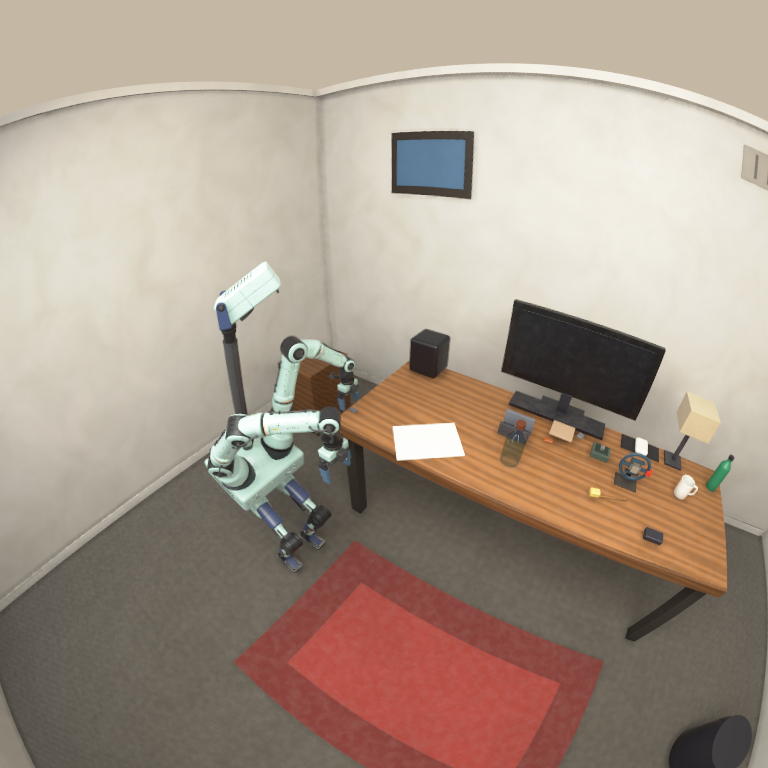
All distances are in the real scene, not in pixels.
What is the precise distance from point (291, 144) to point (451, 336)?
191.1 cm

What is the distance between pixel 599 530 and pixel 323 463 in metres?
1.083

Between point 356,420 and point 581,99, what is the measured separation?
84.68 inches

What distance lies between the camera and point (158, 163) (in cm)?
141.9

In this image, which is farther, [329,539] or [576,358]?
[329,539]

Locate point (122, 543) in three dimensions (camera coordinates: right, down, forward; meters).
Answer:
(-1.754, 1.070, 1.696)

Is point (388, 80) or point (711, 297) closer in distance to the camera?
point (711, 297)

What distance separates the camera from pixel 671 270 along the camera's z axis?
1.395 m

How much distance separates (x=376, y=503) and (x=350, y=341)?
5.222 feet

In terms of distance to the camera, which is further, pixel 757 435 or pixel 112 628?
pixel 757 435

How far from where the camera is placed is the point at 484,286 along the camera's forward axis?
85.91 inches

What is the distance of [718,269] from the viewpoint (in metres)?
1.198

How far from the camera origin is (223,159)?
1.749 metres

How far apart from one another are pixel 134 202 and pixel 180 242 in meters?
0.411

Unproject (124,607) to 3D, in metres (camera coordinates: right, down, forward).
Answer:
(-1.526, 1.315, 1.338)

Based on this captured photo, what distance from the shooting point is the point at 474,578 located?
1674 millimetres

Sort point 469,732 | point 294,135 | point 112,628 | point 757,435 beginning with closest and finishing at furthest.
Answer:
point 469,732 → point 112,628 → point 757,435 → point 294,135

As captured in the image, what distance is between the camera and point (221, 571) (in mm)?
1664

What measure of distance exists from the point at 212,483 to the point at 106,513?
867mm

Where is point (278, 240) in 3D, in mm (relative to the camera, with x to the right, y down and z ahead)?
(-798, -1085, 2396)

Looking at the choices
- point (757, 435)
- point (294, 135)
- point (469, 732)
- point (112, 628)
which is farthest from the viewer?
point (294, 135)

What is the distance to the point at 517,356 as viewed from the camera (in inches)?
66.44

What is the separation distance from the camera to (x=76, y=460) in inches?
60.44
